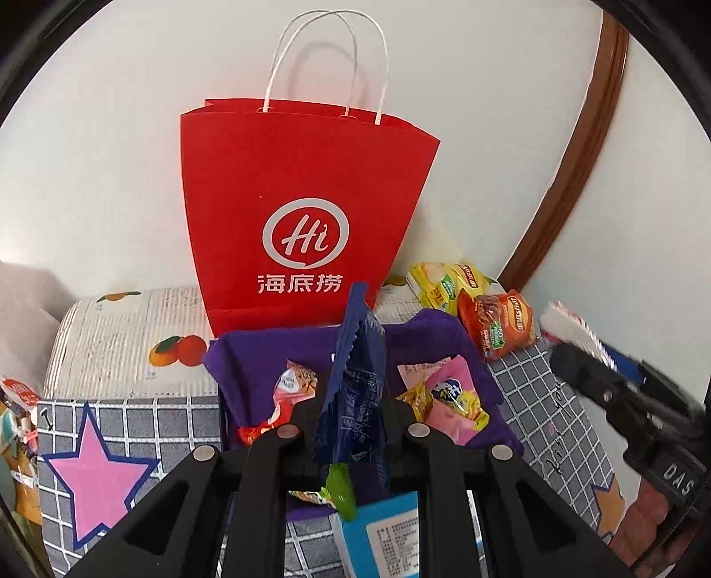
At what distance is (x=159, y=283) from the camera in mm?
348

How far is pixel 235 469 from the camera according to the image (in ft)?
0.22

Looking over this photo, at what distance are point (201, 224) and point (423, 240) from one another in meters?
0.38

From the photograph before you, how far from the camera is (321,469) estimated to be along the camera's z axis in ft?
0.23

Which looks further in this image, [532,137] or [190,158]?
[532,137]

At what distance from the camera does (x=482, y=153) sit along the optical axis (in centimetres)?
36.7

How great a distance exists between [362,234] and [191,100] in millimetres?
253

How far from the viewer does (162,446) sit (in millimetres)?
211

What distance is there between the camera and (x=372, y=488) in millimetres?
237

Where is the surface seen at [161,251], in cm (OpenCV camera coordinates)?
(-26.9, -8.1, 31.6)

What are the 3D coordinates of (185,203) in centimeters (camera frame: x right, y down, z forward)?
(-13.8, -8.8, 18.7)

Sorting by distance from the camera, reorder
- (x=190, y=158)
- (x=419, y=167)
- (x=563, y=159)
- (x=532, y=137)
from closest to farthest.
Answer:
1. (x=190, y=158)
2. (x=419, y=167)
3. (x=532, y=137)
4. (x=563, y=159)

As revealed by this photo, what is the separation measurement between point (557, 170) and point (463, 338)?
0.48m

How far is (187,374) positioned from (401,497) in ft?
0.88

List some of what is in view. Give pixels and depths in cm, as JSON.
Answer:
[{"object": "red paper bag", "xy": [307, 213], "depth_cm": 23.3}]

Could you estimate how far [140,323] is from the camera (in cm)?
30.3

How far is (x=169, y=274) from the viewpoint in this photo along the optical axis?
0.35 metres

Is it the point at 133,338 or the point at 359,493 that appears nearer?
the point at 359,493
